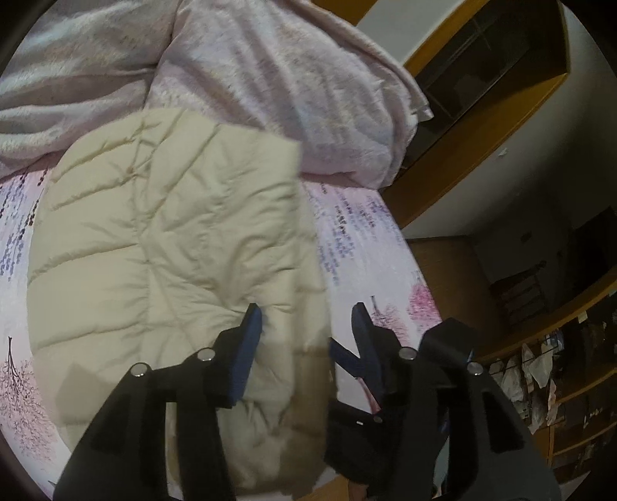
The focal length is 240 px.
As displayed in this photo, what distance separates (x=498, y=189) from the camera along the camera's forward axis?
1.703 m

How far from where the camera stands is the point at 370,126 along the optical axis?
44.0cm

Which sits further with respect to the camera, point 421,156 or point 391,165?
point 421,156

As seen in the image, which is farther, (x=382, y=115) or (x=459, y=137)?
(x=459, y=137)

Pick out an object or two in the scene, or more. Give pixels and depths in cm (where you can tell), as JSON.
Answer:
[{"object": "cream quilted puffer jacket", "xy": [162, 262]}, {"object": "rumpled pale pink duvet", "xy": [270, 77], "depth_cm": 29.1}]

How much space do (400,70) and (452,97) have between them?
975mm

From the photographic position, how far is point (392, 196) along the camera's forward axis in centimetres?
168.5

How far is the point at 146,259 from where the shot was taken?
0.507 ft

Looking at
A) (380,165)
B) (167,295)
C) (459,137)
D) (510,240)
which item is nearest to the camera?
(167,295)

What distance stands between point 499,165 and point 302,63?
5.638 ft

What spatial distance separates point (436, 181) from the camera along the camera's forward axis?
53.70 inches

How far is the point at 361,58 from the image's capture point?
34.6 cm

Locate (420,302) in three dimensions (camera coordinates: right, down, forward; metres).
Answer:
(0.251, 0.113, 0.479)

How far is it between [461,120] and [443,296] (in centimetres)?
164.8

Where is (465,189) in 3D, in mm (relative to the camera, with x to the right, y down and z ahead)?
(1138, -451, 1402)

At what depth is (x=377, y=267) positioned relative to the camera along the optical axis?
0.456 m

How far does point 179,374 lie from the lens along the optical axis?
0.062 metres

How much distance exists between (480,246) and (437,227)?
217.8cm
